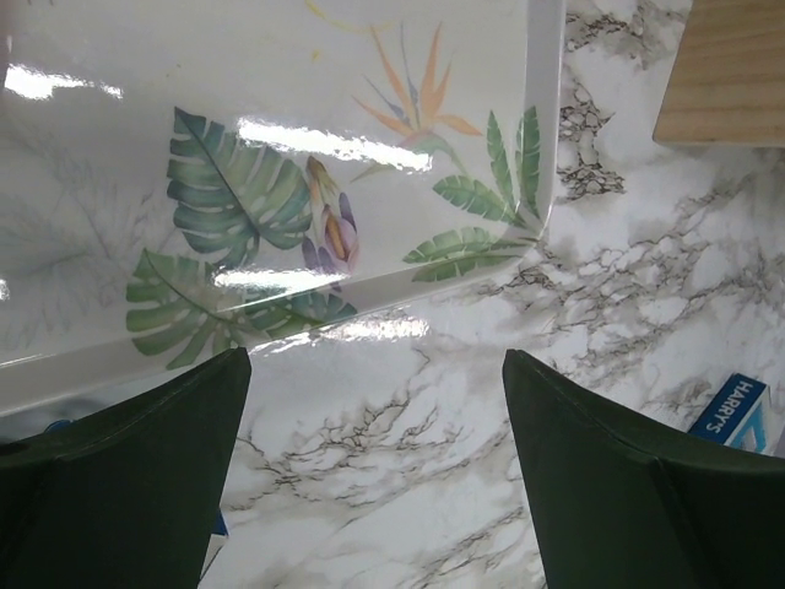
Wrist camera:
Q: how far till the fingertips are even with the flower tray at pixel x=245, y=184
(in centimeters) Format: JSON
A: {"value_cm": 8.1}
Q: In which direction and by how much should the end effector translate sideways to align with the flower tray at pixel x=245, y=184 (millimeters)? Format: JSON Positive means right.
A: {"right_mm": -55}
